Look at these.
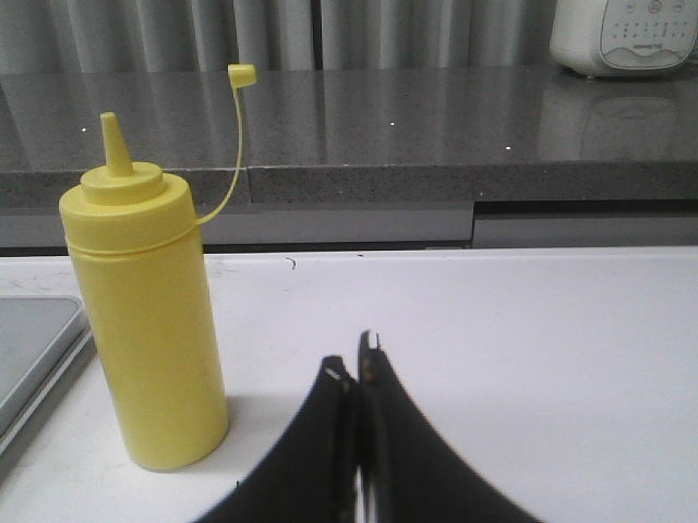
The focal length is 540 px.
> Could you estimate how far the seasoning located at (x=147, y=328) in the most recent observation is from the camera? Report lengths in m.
0.270 metres
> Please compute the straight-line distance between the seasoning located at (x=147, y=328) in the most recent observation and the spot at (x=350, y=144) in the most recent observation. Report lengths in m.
0.368 metres
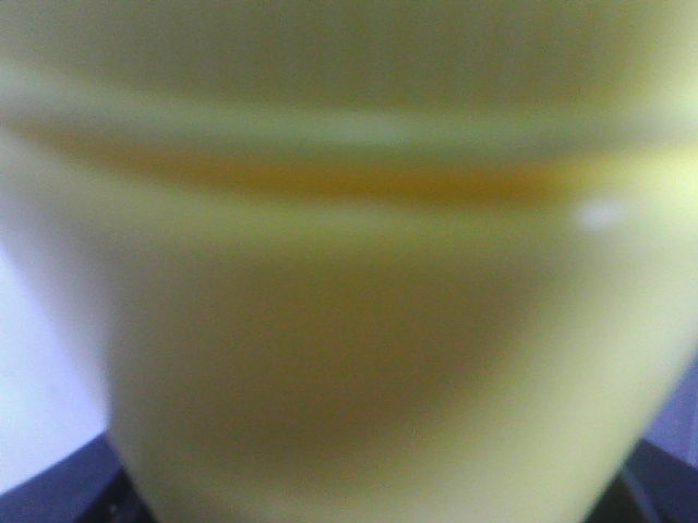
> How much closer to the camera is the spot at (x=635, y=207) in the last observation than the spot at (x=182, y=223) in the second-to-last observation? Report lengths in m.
0.091 metres
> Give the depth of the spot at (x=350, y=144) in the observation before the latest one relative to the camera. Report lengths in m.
0.587 metres
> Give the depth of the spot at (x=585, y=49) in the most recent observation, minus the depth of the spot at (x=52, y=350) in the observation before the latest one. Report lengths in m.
-0.141 metres
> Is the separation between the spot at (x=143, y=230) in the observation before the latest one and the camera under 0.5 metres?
yes
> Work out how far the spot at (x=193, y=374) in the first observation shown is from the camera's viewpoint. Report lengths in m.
0.296 metres
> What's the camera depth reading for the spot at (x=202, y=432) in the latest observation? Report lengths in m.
0.085 metres
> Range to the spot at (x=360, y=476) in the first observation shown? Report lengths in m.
0.101 metres
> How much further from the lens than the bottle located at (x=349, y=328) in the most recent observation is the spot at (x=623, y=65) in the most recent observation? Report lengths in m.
0.137 metres
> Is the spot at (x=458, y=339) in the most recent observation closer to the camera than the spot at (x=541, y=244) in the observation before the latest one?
yes
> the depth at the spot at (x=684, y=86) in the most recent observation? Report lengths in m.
0.190 metres
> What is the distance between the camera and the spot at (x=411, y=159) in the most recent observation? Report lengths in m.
0.157 metres
